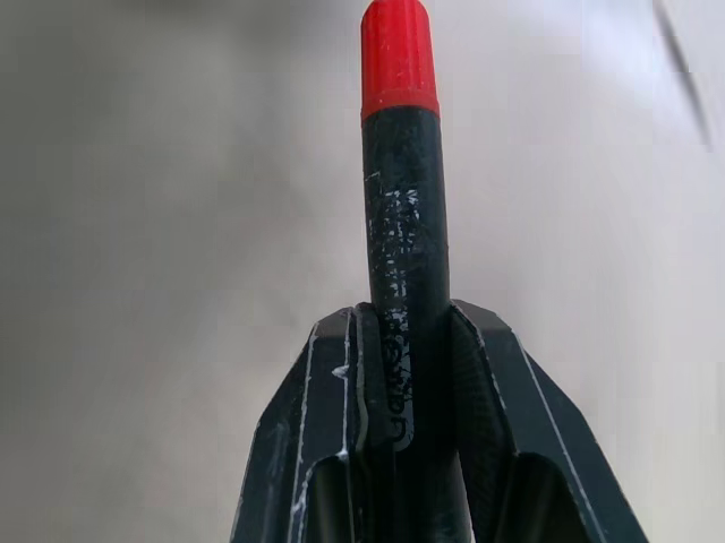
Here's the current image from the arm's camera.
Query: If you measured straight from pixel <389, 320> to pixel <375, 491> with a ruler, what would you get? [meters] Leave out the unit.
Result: 0.030
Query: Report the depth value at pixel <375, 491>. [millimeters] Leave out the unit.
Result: 65
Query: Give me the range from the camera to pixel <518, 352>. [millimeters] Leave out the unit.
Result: 70
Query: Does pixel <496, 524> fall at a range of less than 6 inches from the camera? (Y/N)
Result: Y
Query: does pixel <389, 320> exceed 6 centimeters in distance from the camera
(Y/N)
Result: Y
